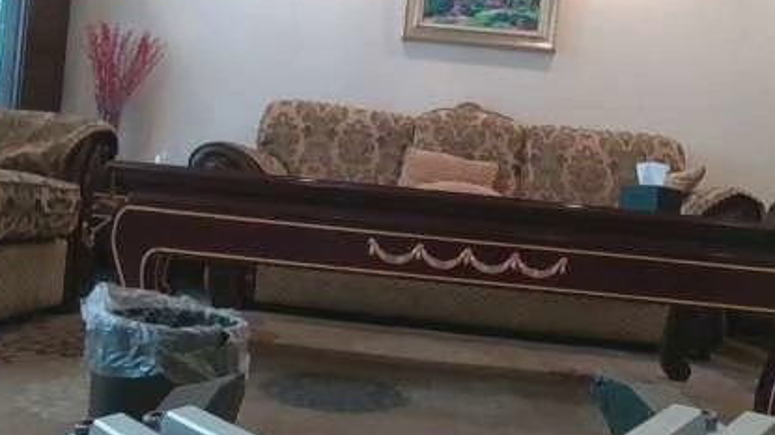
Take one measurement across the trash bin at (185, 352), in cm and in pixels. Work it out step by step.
Real size ≈ 23.2 cm
Edge pixels: (85, 350), (247, 354)
Size in pixels = sqrt((247 - 85)^2 + (354 - 350)^2) = 162 px
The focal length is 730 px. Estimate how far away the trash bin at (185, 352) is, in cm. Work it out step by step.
Depth = focal length * real size / size in pixels = 730 * 23.2 / 162 = 104.5 cm
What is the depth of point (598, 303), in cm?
271.3
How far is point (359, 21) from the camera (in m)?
3.849
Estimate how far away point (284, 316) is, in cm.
287.1
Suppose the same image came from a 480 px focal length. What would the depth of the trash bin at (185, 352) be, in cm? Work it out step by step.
Depth = focal length * real size / size in pixels = 480 * 23.2 / 162 = 68.7 cm
